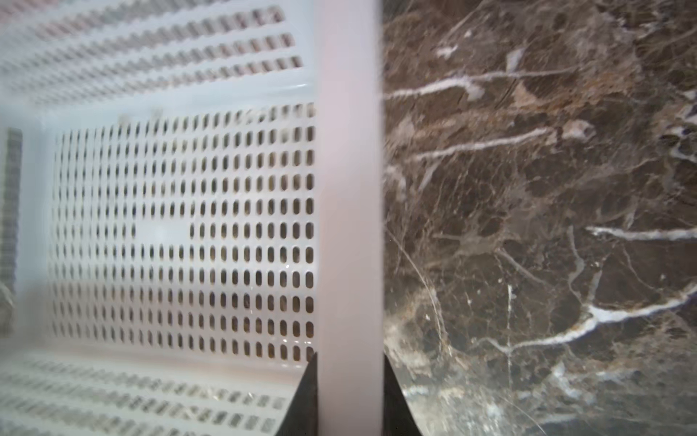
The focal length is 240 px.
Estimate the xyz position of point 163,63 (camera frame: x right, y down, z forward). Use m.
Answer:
(-0.115, -0.095, 0.154)

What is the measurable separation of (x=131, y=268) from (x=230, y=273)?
0.090m

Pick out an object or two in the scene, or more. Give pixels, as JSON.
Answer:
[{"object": "basket", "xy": [348, 188]}]

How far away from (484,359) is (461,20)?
0.690 ft

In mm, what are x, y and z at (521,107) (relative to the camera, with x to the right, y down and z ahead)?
(113, -70, 157)

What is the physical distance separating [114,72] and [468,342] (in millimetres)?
286

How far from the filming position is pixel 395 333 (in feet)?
0.550

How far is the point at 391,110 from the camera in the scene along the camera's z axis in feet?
0.568

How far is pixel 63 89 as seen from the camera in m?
0.179

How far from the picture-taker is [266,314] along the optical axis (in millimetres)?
178

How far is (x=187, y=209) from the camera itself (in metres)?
0.191

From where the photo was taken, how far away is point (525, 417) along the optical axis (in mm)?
150

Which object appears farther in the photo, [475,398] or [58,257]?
[58,257]

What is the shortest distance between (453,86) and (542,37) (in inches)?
2.32

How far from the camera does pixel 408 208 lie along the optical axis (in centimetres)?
16.9

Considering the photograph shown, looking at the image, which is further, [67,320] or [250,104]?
[67,320]

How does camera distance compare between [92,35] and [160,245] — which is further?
[160,245]

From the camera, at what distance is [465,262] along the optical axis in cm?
16.1
